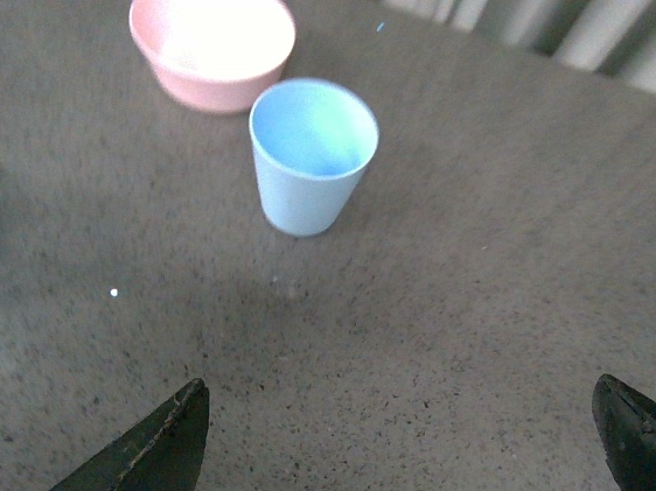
Where should a robot be, right or left of the pink bowl at (x=214, y=53), to pull it away from the side edge of the picture it's nearest?
Answer:
right
If this image were spun half a turn, would the gripper appear left of the cup?
Answer:
yes
